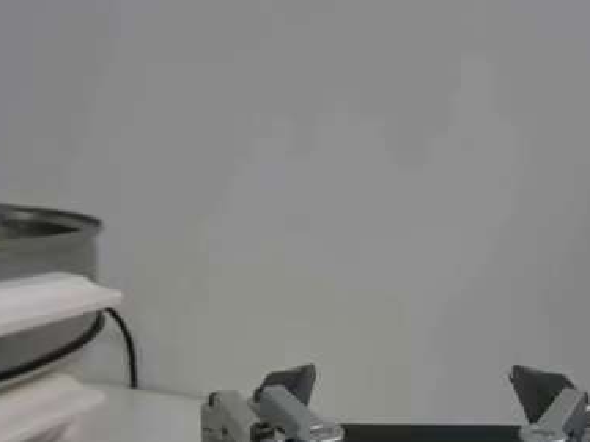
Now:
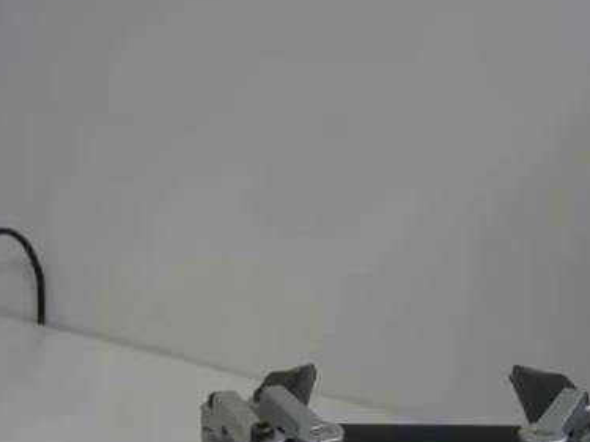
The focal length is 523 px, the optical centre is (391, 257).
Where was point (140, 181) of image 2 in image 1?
[214, 249]
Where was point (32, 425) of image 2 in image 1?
out of view
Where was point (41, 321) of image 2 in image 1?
[134, 385]
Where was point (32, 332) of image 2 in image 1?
[125, 396]
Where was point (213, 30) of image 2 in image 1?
[268, 108]
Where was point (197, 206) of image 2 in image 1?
[267, 267]
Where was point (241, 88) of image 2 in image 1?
[298, 157]
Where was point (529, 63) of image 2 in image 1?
[564, 106]
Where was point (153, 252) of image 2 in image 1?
[230, 313]
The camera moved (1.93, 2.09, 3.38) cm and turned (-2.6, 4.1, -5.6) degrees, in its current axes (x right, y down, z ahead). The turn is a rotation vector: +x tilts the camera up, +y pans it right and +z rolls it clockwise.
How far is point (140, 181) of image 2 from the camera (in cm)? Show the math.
Same point in image 1: (214, 249)
Lens distortion: small
Without the rotation = (214, 249) rotated by (2.6, -4.1, 5.6) degrees = (174, 205)
Shift in x = 174 - 140 = 34 px
Pixels from centre = 174 - 391 = -217 px
Depth = (focal length × move right - pixels from centre × move ahead) / shift = (523 × 1.93 - (-217) × 3.38) / 34 = (1009.39 - (-733.46)) / 34 = 1742.85 / 34 = 51.3 cm
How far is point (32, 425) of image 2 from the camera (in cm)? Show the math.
Same point in image 1: out of view, so can't triangulate
Depth by eye ≈ 38.5 cm
